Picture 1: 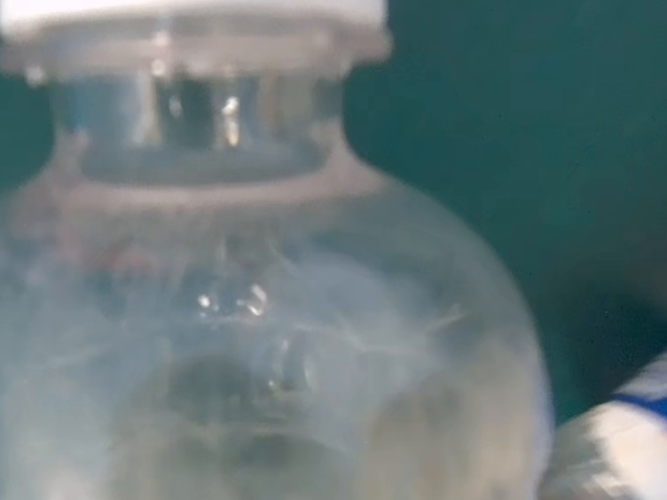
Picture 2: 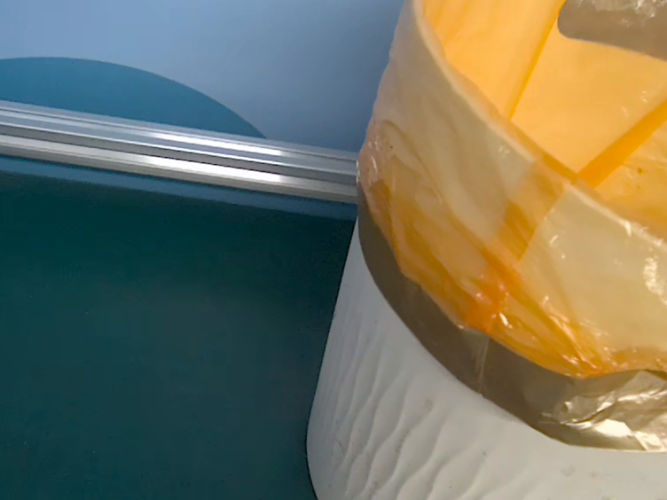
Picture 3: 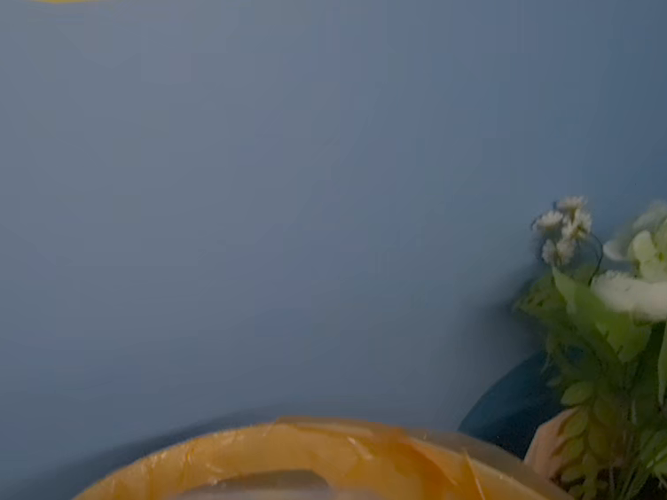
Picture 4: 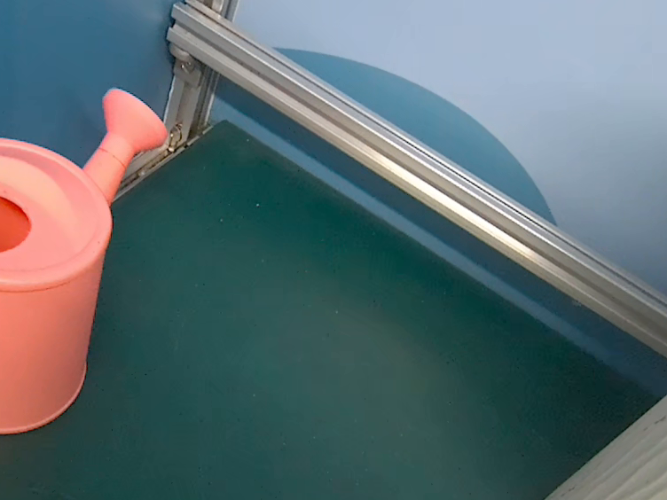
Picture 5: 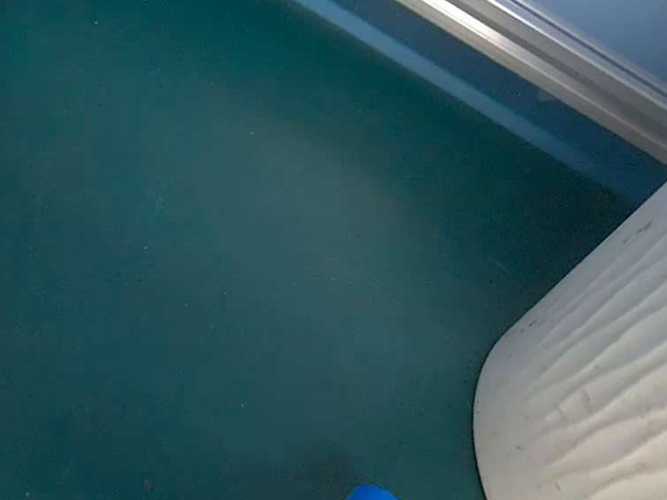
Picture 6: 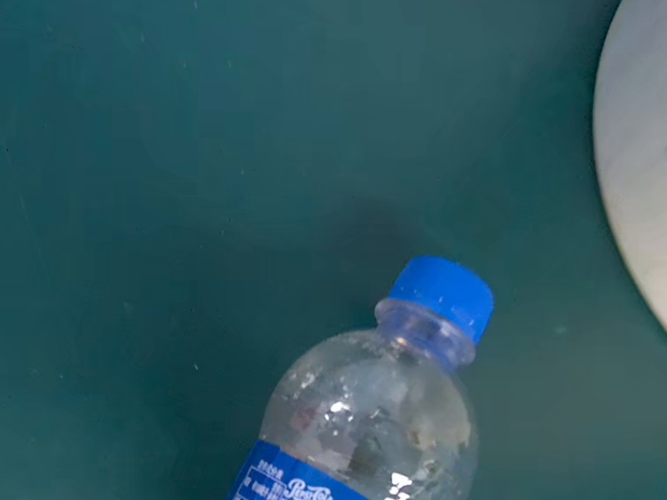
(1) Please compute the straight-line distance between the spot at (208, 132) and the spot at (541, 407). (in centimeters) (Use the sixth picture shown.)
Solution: 15.3cm
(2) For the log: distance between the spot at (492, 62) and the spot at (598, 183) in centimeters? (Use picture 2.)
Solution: 11.2cm
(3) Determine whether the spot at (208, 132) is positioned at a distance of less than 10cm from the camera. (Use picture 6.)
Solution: no
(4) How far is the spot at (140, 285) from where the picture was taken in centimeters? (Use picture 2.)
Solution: 49.4cm
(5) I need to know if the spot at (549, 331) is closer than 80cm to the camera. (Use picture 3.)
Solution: yes
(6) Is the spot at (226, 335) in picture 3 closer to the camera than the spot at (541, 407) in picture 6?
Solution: no
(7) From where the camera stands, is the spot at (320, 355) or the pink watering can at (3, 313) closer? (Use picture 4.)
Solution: the pink watering can at (3, 313)
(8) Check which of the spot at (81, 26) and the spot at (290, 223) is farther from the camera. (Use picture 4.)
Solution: the spot at (290, 223)
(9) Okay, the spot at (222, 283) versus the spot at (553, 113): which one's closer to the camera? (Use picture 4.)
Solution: the spot at (222, 283)
